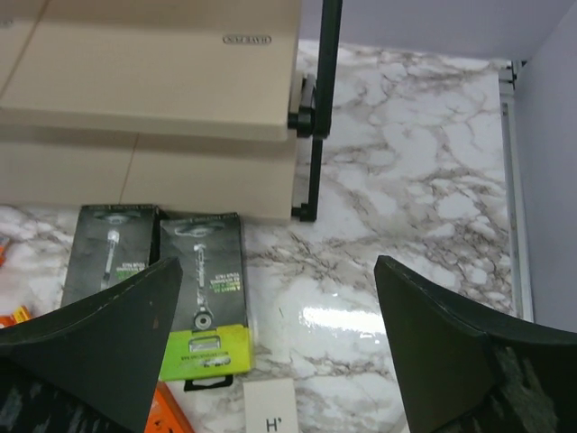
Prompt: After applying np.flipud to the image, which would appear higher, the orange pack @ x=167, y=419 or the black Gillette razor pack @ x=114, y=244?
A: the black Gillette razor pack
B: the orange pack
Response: B

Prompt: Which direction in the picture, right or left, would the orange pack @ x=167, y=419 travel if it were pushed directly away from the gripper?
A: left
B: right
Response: A

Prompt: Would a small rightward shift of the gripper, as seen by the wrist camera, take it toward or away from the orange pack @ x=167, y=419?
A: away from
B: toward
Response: A

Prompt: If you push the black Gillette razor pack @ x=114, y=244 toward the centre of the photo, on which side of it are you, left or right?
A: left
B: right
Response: A

